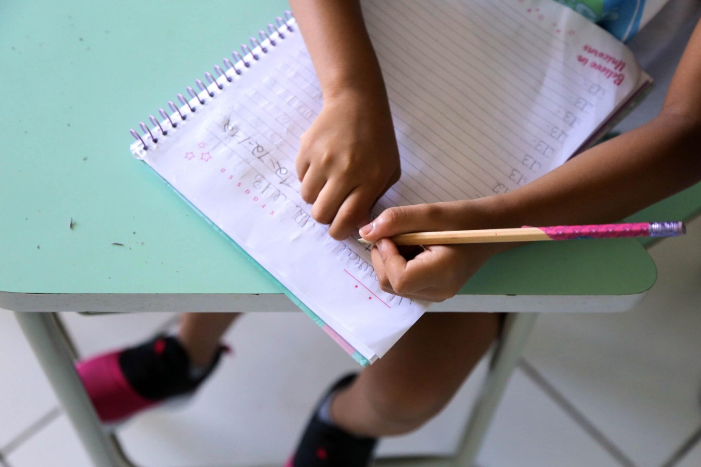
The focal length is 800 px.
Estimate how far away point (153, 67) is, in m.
0.61
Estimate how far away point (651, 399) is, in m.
1.02
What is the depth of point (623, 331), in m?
1.08
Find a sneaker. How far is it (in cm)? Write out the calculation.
Location: (140, 378)
Opposite edges: (87, 391), (227, 350)
Apparent span = √((227 - 87)² + (391 - 350)²) = 146 px
True span ≈ 16.2 cm
Distance from the camera = focal length · true span / apparent span = 800 · 16.2 / 146 = 88.8 cm
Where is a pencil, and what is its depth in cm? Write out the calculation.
Location: (538, 233)
Opposite edges: (358, 239), (683, 227)
Apparent span = √((683 - 358)² + (239 - 227)²) = 325 px
True span ≈ 18.9 cm
Distance from the camera = focal length · true span / apparent span = 800 · 18.9 / 325 = 46.5 cm
